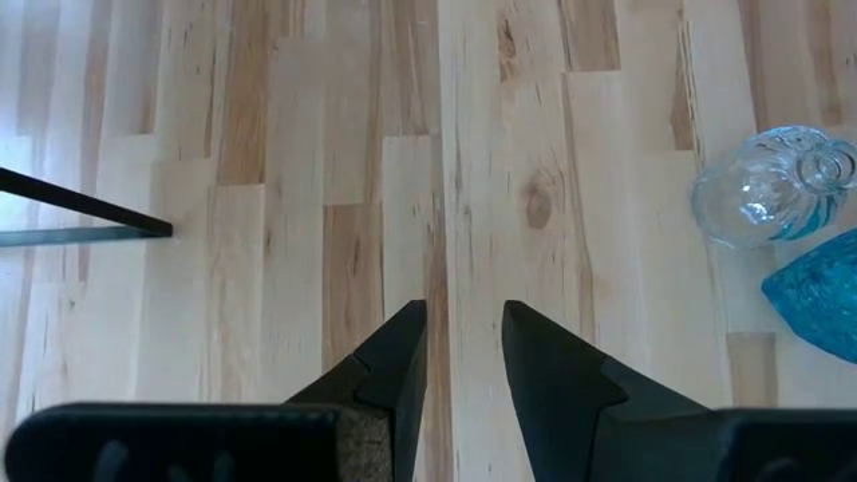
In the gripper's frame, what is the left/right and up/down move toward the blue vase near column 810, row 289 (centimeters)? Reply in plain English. The sideways and vertical offset from the gripper's axis to the blue vase near column 810, row 289 is 19.3 cm right and 4.6 cm down.
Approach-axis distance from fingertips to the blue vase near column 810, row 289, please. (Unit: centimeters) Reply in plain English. Only counting the approach direction, the blue vase near column 810, row 289 is forward of the fingertip plane by 11.3 cm.
